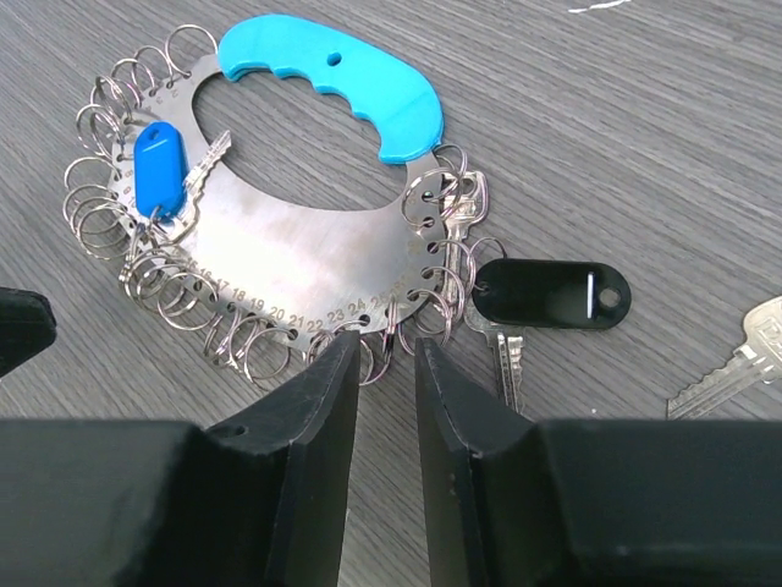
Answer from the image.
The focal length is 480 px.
- What's the 3D distance the silver key at (755, 361) to the black tag at (519, 292)? In cm, please.
- 7 cm
- Would you mind estimating how wide the black tag at (519, 292) is? In cm, please.
- 2 cm
- How far is the silver key at (755, 361) from where the picture was taken? In cm, please.
- 13 cm
- The black tag at (519, 292), length end to end? In cm, please.
- 5 cm
